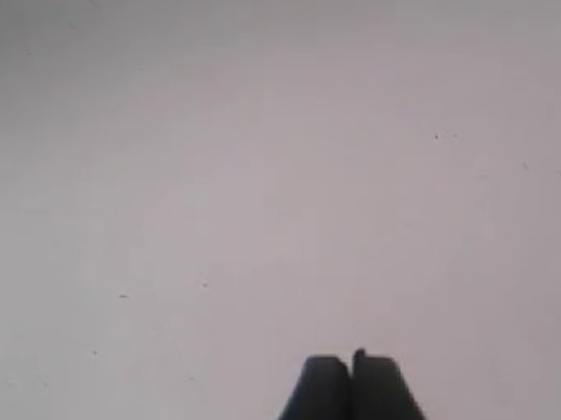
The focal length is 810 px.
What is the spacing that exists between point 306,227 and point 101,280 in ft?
0.366

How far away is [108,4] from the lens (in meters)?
0.545

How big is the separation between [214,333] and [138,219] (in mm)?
84

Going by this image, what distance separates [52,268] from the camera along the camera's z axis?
0.447 metres

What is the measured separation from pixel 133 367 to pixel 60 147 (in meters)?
0.150

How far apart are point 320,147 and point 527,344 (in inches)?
6.27

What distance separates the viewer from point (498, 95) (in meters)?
0.466

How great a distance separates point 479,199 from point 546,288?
61 millimetres

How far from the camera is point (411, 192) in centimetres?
44.0

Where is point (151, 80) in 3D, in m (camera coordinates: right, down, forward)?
(-0.079, -0.080, 0.507)

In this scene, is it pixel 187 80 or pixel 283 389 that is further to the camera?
pixel 187 80

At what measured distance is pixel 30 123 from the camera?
1.648ft

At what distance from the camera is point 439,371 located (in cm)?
38.6

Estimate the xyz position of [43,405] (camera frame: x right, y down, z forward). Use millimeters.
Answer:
(-114, 95, 407)

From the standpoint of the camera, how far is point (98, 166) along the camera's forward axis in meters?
0.479

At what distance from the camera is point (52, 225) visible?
46.2 centimetres

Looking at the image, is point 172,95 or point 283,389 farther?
point 172,95

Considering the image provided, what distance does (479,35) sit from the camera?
0.490 m

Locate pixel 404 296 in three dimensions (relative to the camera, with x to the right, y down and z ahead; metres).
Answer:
(0.063, 0.044, 0.409)

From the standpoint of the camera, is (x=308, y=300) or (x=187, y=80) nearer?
(x=308, y=300)

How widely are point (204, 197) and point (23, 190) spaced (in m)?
0.105
